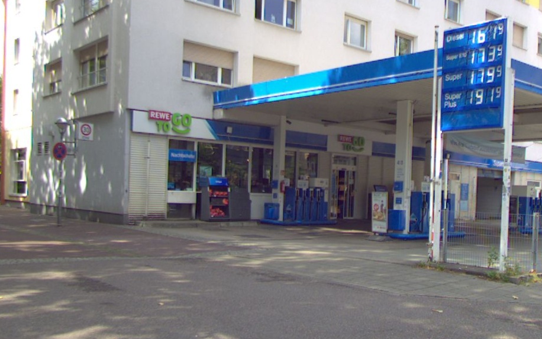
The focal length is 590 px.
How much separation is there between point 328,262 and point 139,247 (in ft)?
16.8

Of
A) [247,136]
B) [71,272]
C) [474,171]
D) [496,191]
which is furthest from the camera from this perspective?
[496,191]

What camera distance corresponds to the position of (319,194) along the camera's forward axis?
81.4ft

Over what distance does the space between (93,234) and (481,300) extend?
1229 cm

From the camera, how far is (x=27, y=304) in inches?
267

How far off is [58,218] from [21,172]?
33.7ft

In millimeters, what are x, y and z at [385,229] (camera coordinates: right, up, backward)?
(3598, -1815, -18252)

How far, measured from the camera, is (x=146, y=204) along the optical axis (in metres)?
20.8

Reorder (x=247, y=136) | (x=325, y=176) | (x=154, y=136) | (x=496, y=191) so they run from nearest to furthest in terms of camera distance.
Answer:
1. (x=154, y=136)
2. (x=247, y=136)
3. (x=325, y=176)
4. (x=496, y=191)

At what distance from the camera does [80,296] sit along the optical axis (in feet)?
24.4

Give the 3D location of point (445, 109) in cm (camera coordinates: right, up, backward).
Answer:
(327, 107, -1093)

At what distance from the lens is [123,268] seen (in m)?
9.88

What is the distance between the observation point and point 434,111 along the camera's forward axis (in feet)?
36.3

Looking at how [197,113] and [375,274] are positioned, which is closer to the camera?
[375,274]

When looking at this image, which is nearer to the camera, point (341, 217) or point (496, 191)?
point (341, 217)

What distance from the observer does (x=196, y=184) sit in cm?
2247

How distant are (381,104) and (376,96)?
149 centimetres

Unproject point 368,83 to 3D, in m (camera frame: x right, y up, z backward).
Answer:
(2.74, 2.30, -16.38)

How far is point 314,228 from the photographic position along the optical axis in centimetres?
2193

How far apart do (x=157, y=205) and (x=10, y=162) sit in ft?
59.1

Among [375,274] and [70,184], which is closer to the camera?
[375,274]

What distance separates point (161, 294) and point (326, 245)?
8612mm

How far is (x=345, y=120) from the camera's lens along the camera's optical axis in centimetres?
2430
